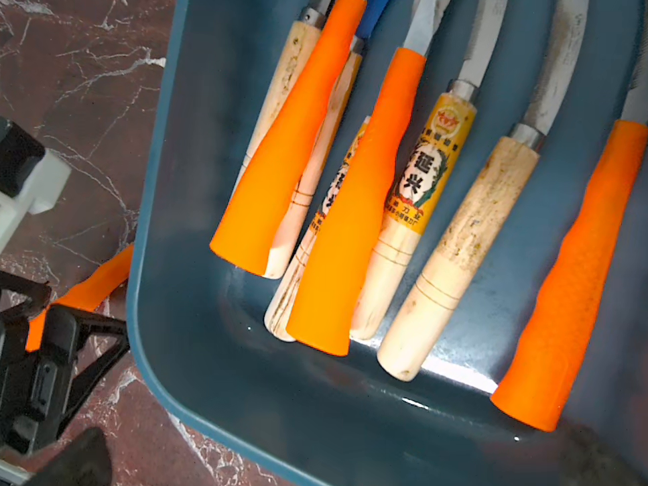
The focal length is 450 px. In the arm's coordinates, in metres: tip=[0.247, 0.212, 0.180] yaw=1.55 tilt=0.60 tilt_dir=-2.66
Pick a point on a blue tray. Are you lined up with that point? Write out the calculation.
Blue tray: at (412, 454)
Going straight down, the gripper lands at: (421, 314)
Error right in the picture ≈ -0.005 m
Error up in the picture ≈ -0.064 m
Picture right, in the arm's axes = (cos(yaw), sin(yaw)) = (cos(1.55), sin(1.55)) = (0.021, 1.000)
Picture up, in the arm's axes = (-sin(yaw), cos(yaw)) = (-1.000, 0.021)
Move = error right × picture right + error up × picture up = -0.005 × (0.021, 1.000) + (-0.064) × (-1.000, 0.021) = (0.064, -0.006) m
Target = tip + move = (0.247, 0.212) + (0.064, -0.006) = (0.311, 0.206) m
Distance to move = √(0.064² + (-0.006)²) = 0.064 m
Lined up (within 0.02 m)? 0.064 ≥ 0.02, so no
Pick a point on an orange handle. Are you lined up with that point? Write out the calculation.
Orange handle: at (533, 392)
Going straight down, the gripper lands at: (421, 314)
Error right in the picture ≈ 0.053 m
Error up in the picture ≈ -0.032 m
Picture right, in the arm's axes = (cos(yaw), sin(yaw)) = (cos(1.55), sin(1.55)) = (0.021, 1.000)
Picture up, in the arm's axes = (-sin(yaw), cos(yaw)) = (-1.000, 0.021)
Move = error right × picture right + error up × picture up = 0.053 × (0.021, 1.000) + (-0.032) × (-1.000, 0.021) = (0.033, 0.052) m
Target = tip + move = (0.247, 0.212) + (0.033, 0.052) = (0.280, 0.264) m
Distance to move = √(0.033² + 0.052²) = 0.062 m
Lined up (within 0.02 m)? 0.062 ≥ 0.02, so no
